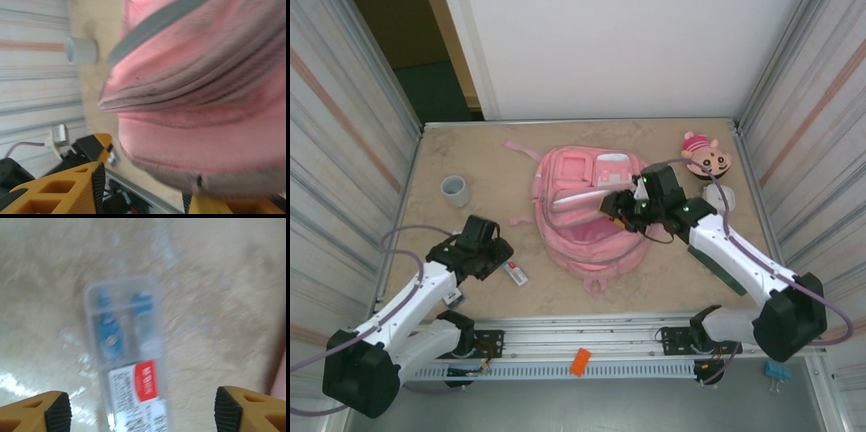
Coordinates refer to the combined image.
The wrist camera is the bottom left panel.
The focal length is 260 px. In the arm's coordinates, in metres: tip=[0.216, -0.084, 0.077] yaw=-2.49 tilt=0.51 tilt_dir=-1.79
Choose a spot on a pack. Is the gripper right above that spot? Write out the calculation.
Pack: at (127, 367)
Going straight down, the gripper lands at: (99, 351)
Error right in the picture ≈ 0.012 m
Error up in the picture ≈ -0.007 m
Picture right, in the arm's axes = (cos(yaw), sin(yaw)) = (cos(-2.49), sin(-2.49)) = (-0.795, -0.606)
Picture up, in the arm's axes = (-sin(yaw), cos(yaw)) = (0.606, -0.795)
Move = error right × picture right + error up × picture up = 0.012 × (-0.795, -0.606) + (-0.007) × (0.606, -0.795) = (-0.014, -0.002) m
New position = tip + move = (0.216, -0.084) + (-0.014, -0.002) = (0.202, -0.086) m
Distance to move = √((-0.014)² + (-0.002)²) = 0.014 m
Lined up (within 0.02 m)? 0.014 < 0.02, so yes
